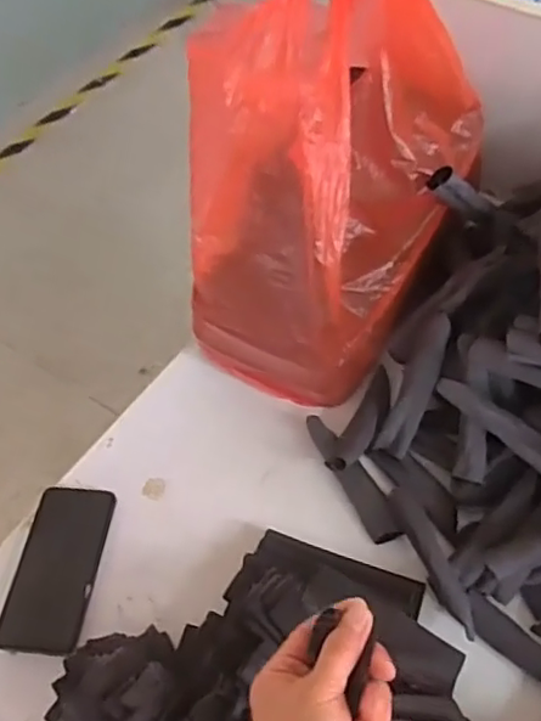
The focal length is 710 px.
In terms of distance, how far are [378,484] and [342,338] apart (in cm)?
15.0

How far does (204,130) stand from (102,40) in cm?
217.0

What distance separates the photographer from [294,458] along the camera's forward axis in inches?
29.24

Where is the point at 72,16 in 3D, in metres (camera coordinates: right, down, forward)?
(-0.644, -1.120, 2.445)

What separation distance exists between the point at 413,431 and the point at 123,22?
238.0cm

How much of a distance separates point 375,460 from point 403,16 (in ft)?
1.366

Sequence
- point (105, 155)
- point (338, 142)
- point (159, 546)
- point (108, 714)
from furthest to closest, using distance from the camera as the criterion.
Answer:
point (105, 155), point (159, 546), point (338, 142), point (108, 714)

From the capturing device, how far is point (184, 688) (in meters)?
0.564

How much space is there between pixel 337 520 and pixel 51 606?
28.8 cm

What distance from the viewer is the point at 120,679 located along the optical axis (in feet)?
1.823

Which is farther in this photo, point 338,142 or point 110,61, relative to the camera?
point 110,61

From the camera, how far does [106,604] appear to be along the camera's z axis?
0.679 meters

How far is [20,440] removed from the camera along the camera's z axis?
1.634 m

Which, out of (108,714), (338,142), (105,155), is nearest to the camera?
(108,714)

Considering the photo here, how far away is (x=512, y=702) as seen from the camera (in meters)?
0.592

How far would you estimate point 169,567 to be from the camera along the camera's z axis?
0.702 meters

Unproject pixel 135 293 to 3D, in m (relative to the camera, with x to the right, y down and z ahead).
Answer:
(-0.495, -0.243, 2.673)

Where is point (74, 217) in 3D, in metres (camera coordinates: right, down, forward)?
(-0.683, -0.499, 2.572)

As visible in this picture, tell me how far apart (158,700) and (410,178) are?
0.548 meters

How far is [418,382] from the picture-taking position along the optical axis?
0.708 metres

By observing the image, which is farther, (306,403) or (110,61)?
(110,61)

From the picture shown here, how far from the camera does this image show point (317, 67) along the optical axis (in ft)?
2.009
